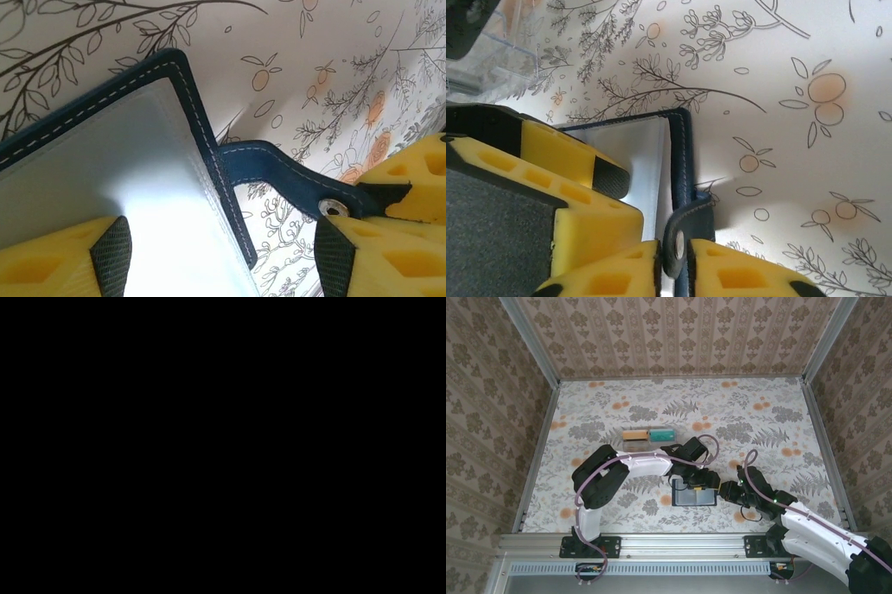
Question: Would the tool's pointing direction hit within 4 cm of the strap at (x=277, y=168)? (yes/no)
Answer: Yes

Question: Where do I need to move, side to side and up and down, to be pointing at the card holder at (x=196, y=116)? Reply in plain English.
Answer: 0.8 cm to the left and 2.4 cm up in the end effector's frame.

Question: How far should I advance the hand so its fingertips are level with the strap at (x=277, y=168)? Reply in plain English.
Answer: 2.8 cm more.

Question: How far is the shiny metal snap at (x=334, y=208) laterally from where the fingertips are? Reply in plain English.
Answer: 3.6 cm to the right, approximately.

